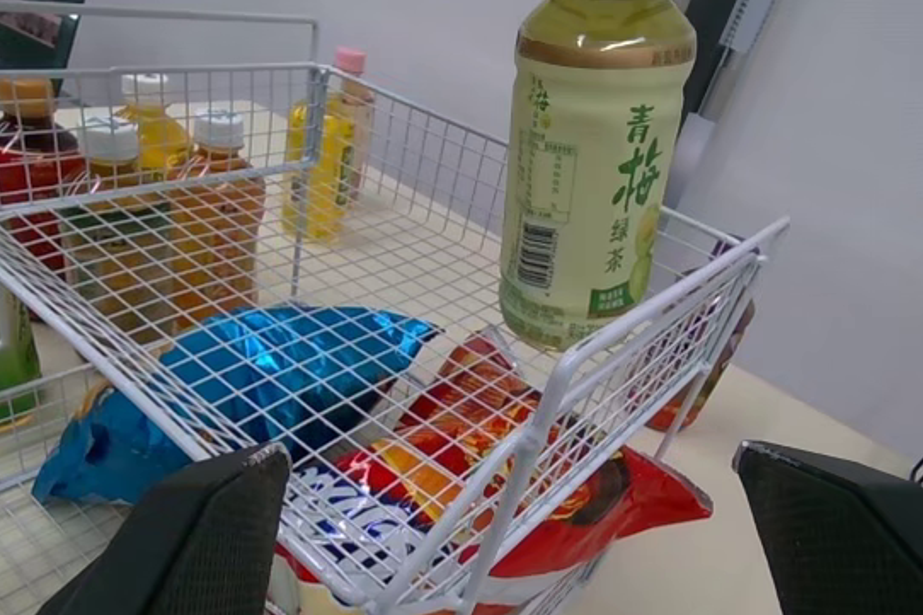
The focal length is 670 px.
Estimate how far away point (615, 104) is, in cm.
19.9
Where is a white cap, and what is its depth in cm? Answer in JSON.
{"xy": [218, 126], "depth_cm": 38.2}
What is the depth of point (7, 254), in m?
0.21
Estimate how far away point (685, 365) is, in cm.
26.1
